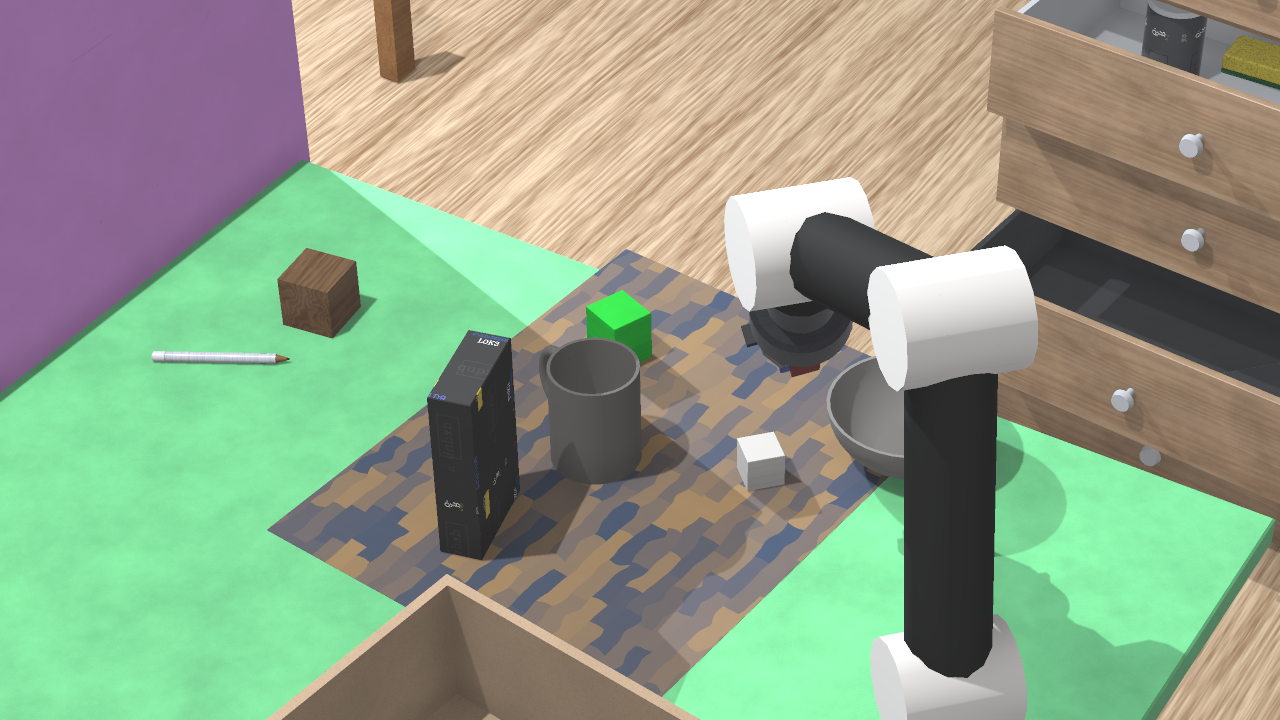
distance from the cube at (760, 461) to the surface at (614, 695): 1.2 feet
the cube at (760, 461) depth: 7.2 feet
range to the pen at (217, 357): 7.7 feet
